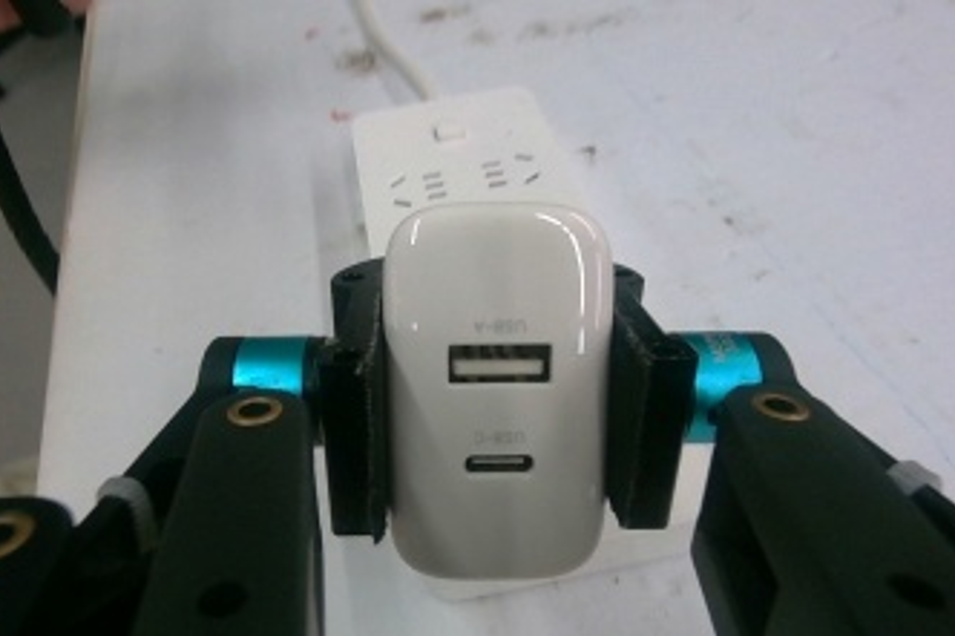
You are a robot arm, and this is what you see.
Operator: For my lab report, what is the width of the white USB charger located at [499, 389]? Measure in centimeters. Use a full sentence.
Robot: The real-world width of the white USB charger located at [499, 389] is close to 3.3 cm.
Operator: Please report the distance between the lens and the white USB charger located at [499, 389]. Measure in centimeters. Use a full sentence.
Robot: In camera coordinates, the white USB charger located at [499, 389] has a depth of 9.5 cm.
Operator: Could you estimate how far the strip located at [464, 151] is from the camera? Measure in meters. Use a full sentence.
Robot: Measured from the camera, the strip located at [464, 151] is 0.270 m away.
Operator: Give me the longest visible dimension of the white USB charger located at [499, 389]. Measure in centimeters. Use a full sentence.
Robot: The physical length of the white USB charger located at [499, 389] comes to roughly 5.9 cm.
